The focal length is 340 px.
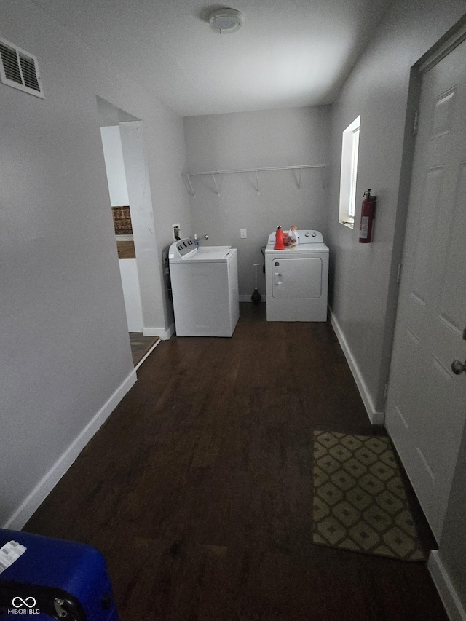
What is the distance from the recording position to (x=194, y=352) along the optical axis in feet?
10.7

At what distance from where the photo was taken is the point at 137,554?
142cm

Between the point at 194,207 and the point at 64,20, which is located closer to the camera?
the point at 64,20

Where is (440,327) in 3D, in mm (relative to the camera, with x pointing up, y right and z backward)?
(-67, 827, -1353)

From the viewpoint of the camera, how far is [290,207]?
13.8 ft

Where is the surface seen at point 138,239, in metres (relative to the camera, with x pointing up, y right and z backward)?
(0.69, -0.92, -3.29)

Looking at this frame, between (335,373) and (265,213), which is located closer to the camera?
(335,373)

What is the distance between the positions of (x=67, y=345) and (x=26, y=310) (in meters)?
0.37

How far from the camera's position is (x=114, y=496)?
1711 mm

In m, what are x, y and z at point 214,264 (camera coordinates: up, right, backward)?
(0.45, -0.18, -3.33)

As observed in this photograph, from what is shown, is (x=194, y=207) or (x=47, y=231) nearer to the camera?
(x=47, y=231)

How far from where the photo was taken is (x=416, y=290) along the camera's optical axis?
1.59 meters

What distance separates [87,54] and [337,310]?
9.68 feet

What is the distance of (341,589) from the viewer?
1.26 m

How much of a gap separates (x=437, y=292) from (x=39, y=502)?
82.3 inches

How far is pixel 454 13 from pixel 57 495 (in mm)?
2632

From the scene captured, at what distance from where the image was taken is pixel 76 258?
1983 mm

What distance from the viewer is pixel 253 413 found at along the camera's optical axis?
2.31 meters

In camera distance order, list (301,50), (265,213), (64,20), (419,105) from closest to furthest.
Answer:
(419,105) < (64,20) < (301,50) < (265,213)

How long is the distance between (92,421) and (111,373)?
37cm

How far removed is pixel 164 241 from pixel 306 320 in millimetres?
1802

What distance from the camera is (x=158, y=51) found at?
2.25 metres

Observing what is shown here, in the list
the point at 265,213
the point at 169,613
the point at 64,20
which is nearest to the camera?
the point at 169,613
